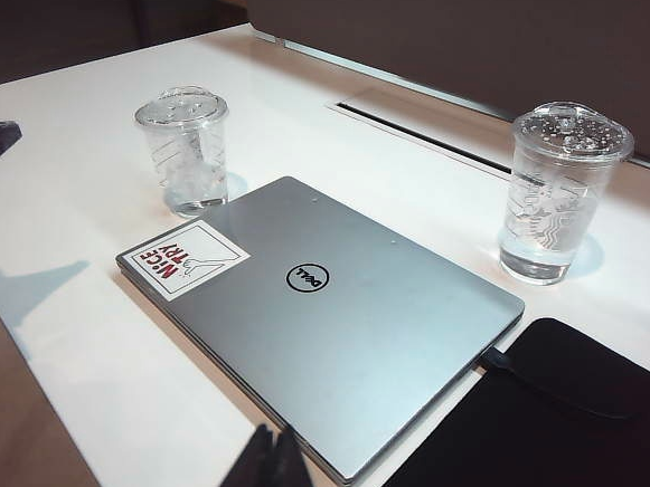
Which is at a greater distance from the camera, the laptop at x=330, y=317 or the coffee cup at x=186, y=152?
The coffee cup.
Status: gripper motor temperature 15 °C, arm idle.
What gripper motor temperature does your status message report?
15 °C
What distance separates pixel x=26, y=61 from the camera (mm)?
2437 millimeters.
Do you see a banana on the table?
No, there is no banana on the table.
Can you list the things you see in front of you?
I see a closed laptop with a sticker, two clear plastic cups with lids, a dark flat item and a cable on a white table.
What's the distance to pixel x=197, y=432 from the camera position (mm)?
369 millimeters.
Along the viewing direction, how far away is pixel x=199, y=412 (mm)?
382 millimeters.
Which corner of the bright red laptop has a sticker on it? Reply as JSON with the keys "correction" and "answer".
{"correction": "The laptop is silver-grey, not bright red.", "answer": "The sticker is at the left corner of the lid as seen in the view."}
